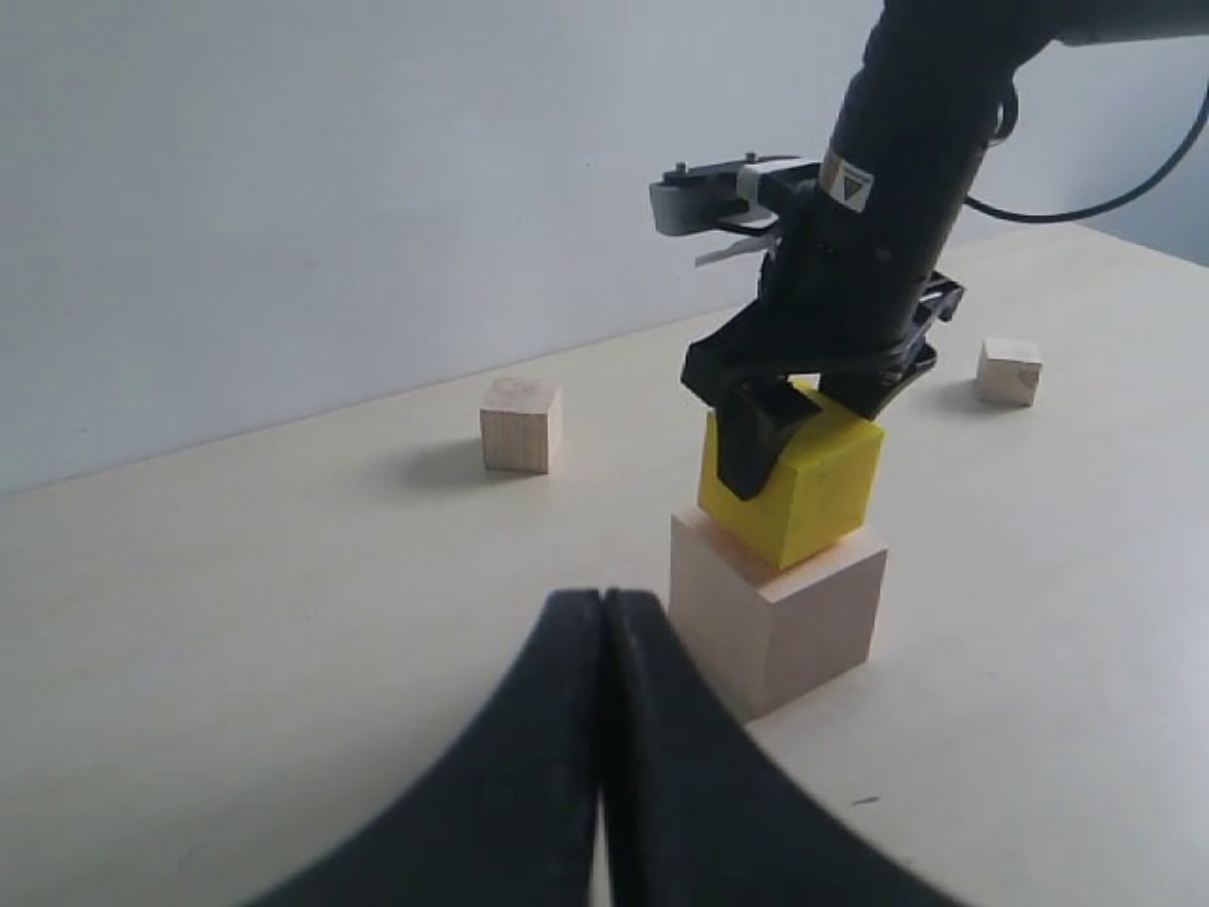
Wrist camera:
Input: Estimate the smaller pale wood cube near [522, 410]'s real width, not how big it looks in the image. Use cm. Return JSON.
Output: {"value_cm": 5.6}
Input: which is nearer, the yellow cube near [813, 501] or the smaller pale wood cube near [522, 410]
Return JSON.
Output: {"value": "yellow cube"}
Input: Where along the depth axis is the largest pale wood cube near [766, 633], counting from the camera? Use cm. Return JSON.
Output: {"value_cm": 44.9}
